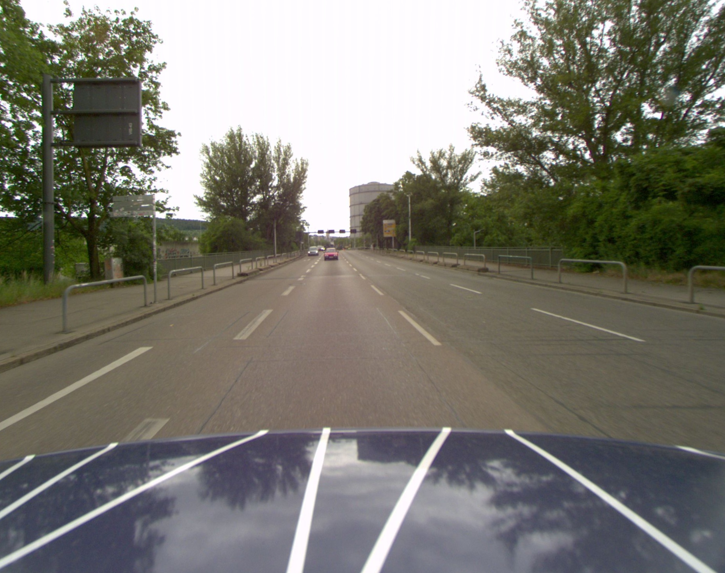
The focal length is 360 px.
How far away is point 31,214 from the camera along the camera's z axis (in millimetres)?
15701

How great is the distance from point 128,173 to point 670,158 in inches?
954

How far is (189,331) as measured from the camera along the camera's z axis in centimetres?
746

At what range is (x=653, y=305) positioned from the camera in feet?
31.9

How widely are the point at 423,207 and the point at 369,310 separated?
155ft

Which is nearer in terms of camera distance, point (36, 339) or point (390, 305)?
point (36, 339)

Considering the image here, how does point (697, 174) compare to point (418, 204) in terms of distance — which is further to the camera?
point (418, 204)

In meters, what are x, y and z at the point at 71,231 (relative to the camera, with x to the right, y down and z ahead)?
(-15.99, -2.96, 17.70)

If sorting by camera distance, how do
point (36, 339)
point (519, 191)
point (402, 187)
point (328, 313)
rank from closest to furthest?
1. point (36, 339)
2. point (328, 313)
3. point (519, 191)
4. point (402, 187)

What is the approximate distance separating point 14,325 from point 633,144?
28347 mm

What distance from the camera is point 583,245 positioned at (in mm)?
18534

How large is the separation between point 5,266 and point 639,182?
1764 inches

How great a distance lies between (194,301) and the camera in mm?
11528

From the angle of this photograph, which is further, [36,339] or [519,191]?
[519,191]

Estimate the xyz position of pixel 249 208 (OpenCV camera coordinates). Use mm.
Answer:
(-19634, -13332, 57910)

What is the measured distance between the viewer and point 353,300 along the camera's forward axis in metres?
10.8

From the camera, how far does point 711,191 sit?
11.0 metres

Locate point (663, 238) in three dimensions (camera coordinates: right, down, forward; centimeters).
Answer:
(1097, -186, 1424)

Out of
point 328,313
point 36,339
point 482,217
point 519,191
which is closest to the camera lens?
point 36,339

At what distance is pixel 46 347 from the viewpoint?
5.91 meters

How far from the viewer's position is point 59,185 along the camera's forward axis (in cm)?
1433

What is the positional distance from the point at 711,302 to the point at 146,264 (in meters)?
18.9

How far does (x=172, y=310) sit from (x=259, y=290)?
4.92 meters
